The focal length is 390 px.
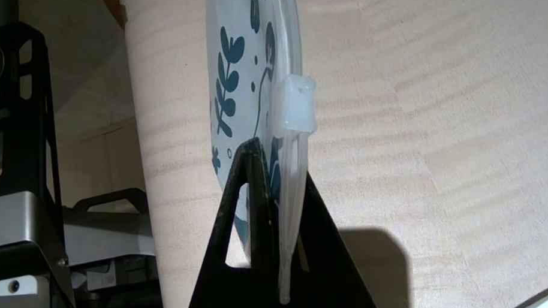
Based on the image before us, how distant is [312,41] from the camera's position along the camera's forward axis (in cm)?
19.3

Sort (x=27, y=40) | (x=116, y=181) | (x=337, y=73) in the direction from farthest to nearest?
1. (x=116, y=181)
2. (x=27, y=40)
3. (x=337, y=73)

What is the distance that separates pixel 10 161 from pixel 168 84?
297mm

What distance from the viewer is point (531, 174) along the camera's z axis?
6.32 inches

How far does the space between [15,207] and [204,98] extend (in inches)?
11.48

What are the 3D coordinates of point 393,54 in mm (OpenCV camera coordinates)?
(54, -46, 185)

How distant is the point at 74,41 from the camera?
1194 mm

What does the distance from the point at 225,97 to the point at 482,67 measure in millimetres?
115

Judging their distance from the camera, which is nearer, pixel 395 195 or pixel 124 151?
pixel 395 195

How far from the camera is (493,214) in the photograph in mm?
157

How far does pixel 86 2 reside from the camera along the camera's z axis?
1.24 meters

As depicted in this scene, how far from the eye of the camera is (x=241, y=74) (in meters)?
0.13

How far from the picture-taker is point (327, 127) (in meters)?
0.18

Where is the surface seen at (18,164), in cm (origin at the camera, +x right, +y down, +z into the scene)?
(-27.0, 1.1, 38.2)

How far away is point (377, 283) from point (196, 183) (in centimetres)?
8.7

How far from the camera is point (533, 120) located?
0.551ft

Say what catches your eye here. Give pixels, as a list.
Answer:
- clear zip slider [296, 104]
- bag [237, 38]

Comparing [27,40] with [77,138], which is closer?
[27,40]
